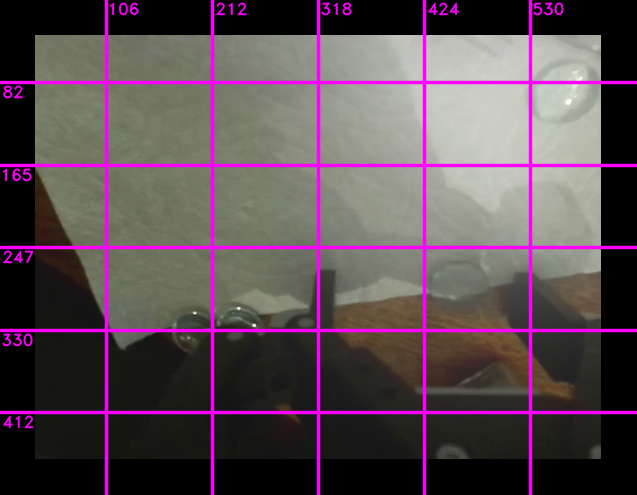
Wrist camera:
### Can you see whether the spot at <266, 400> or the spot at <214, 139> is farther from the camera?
The spot at <214, 139>.

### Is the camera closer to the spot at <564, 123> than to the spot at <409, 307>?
Yep.

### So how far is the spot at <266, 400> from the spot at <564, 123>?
About 12.4cm.

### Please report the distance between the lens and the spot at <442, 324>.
About 17.4cm.

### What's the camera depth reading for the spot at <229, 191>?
About 15.5cm.

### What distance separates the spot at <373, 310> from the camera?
About 17.4cm.

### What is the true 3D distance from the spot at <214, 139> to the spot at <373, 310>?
About 8.8cm.

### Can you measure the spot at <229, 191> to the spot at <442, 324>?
About 9.8cm.

